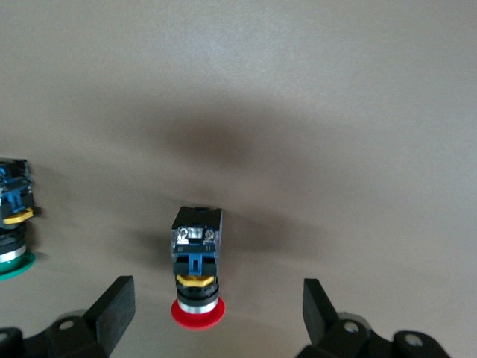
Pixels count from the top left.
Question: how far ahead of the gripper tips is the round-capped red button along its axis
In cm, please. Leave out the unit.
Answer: 1.7

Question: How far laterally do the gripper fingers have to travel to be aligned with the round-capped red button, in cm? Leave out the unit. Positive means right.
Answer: -1.6

